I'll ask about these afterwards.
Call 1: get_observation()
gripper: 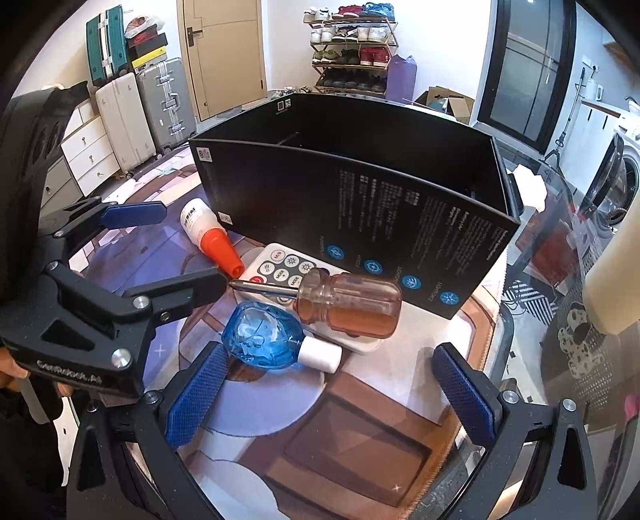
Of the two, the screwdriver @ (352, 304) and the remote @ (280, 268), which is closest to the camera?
The screwdriver.

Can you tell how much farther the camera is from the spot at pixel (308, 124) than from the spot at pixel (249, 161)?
8.5 cm.

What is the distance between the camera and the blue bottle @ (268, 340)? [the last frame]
10.3 cm.

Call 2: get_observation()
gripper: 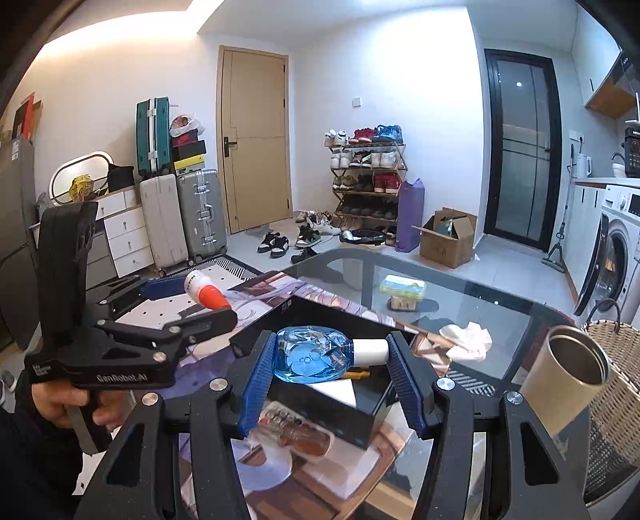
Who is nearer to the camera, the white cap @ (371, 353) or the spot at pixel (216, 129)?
The white cap @ (371, 353).

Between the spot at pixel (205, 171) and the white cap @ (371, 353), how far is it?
201.1 cm.

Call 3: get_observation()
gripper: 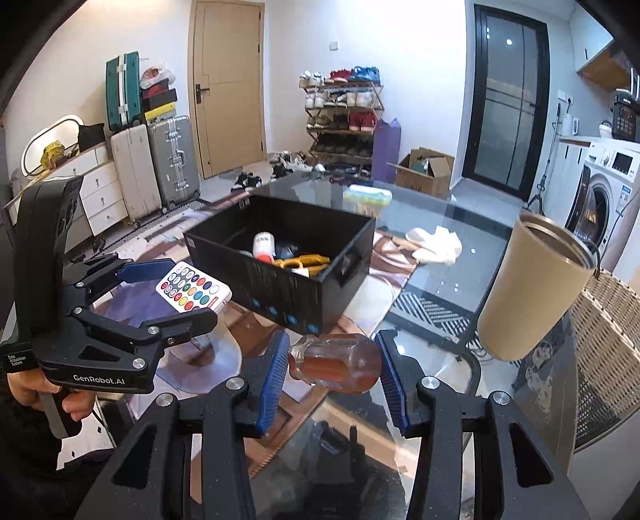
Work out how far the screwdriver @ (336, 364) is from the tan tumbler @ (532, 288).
15.8 cm.

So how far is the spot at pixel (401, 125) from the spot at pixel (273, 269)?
204.2 cm.

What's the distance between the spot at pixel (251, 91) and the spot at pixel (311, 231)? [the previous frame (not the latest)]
178.2 cm.

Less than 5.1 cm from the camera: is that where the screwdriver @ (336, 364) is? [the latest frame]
No.

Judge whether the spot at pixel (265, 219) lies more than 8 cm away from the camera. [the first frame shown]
Yes.

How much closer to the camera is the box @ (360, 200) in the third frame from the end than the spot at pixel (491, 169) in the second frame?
181.7 cm.

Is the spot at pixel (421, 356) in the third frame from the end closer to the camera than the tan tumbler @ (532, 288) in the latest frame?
Yes.

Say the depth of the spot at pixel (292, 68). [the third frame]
187.6 cm.

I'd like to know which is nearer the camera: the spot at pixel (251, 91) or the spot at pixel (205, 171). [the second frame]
The spot at pixel (205, 171).

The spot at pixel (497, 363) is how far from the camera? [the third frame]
63.6 cm.

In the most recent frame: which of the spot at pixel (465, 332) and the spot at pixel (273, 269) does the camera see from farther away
The spot at pixel (465, 332).

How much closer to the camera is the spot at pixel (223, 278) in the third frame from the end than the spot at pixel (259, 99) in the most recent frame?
208.5 cm.

